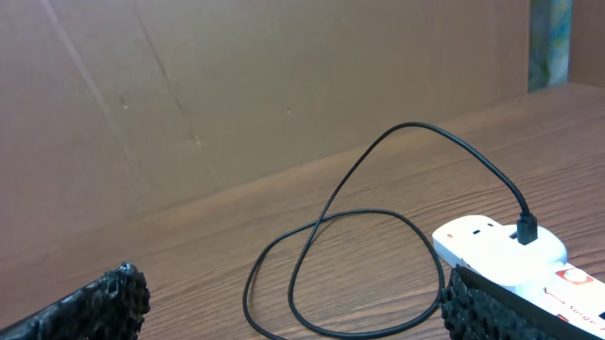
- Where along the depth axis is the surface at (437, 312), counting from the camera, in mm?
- 267 millimetres
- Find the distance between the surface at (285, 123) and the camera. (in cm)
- 60 centimetres
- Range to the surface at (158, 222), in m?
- 0.61 metres
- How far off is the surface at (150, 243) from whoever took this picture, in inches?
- 22 inches
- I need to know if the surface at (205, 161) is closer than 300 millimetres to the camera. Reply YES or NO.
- NO
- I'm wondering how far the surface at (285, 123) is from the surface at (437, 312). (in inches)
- 17 inches
